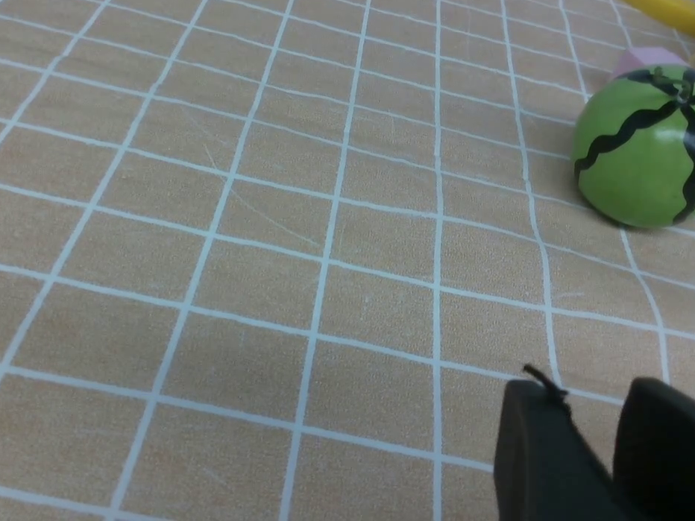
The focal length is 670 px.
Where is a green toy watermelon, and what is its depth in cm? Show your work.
Location: (661, 143)
Endpoints: (640, 69), (678, 222)
Size in pixels = √((678 - 640)² + (222 - 69)²) = 158 px
Physical size ≈ 7.1 cm
Distance = focal length · physical size / size in pixels = 670 · 7.1 / 158 = 30.1 cm
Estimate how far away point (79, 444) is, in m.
0.200
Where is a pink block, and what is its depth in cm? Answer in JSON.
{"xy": [634, 56], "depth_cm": 40.6}
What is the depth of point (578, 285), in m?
0.298
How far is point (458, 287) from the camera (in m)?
0.281
